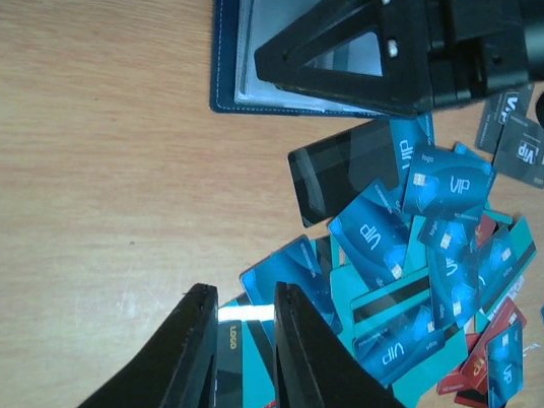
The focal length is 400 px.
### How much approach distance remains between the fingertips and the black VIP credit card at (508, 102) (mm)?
Around 256 millimeters.

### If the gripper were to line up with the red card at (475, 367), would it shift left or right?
Right.

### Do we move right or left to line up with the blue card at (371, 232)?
Right.

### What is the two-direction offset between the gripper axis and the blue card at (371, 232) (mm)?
Right by 90 millimeters, then down by 99 millimeters.

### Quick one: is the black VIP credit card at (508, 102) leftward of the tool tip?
Nope.

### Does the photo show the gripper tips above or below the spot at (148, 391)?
Above.

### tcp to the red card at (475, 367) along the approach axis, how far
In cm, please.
Around 18 centimeters.

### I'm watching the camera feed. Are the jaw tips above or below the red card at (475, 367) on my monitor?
Above.

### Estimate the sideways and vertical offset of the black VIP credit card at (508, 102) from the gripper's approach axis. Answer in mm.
Right by 220 millimeters, then down by 26 millimeters.

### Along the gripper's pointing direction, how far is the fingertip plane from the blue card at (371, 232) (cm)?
Around 17 centimeters.

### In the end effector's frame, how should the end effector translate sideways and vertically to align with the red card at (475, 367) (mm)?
Right by 211 millimeters, then down by 256 millimeters.

